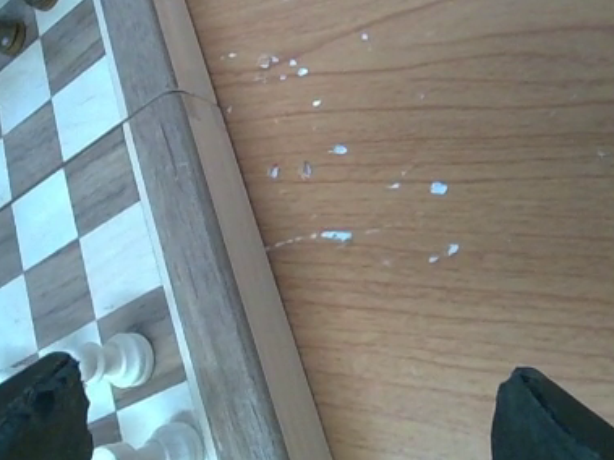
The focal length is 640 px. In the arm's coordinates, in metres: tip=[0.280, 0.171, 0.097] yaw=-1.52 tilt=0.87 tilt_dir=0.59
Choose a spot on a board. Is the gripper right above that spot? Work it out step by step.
Board: pixel (63, 208)
Spot straight below the gripper: (472, 359)
Offset right in the picture: about -0.134 m
Offset up in the picture: about 0.050 m
Picture right, in the arm's axes = (cos(yaw), sin(yaw)) = (cos(-1.52), sin(-1.52)) = (0.051, -0.999)
Picture up, in the arm's axes = (-sin(yaw), cos(yaw)) = (0.999, 0.051)
Move = offset right * picture right + offset up * picture up = -0.134 * (0.051, -0.999) + 0.050 * (0.999, 0.051) = (0.043, 0.136) m
New position = tip + move = (0.280, 0.171) + (0.043, 0.136) = (0.323, 0.307) m
Distance to move = sqrt(0.043^2 + 0.136^2) = 0.143 m
Lined up (within 0.02 m)? 0.143 >= 0.02, so no
